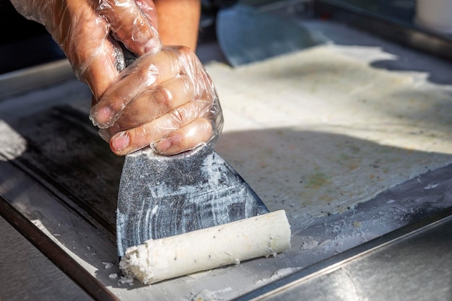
<question>What distance separates the white ice cream roll from the camera?
1. 36.5 inches 2. 12.7 inches 3. 21.6 inches 4. 7.5 inches</question>
<answer>3.</answer>
<question>what depth is the metal spatula at column 180, row 195 at
1. 23.0 inches 2. 39.5 inches</question>
<answer>1.</answer>
<question>Would you say point column 300, row 240 lies more than 10 inches from where the camera is?
1. Yes 2. No</question>
<answer>1.</answer>
